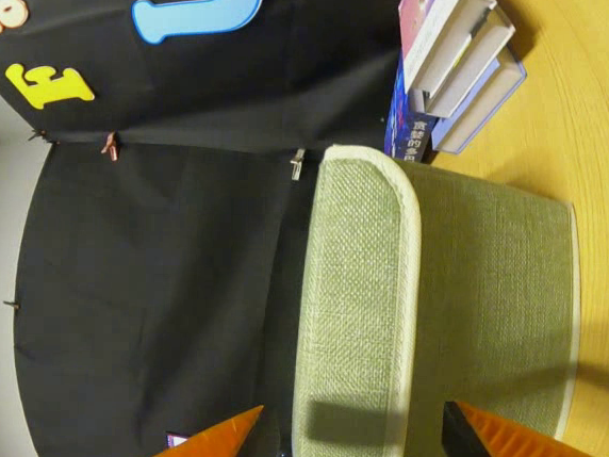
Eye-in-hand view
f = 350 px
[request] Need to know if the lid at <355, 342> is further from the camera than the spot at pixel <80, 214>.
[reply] no
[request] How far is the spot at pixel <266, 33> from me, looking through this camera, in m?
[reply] 0.676
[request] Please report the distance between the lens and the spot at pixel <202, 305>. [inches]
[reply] 41.6
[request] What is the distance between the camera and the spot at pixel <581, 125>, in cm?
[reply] 19.1
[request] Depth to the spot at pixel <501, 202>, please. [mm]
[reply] 197
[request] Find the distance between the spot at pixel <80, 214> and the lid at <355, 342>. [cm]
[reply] 143.5
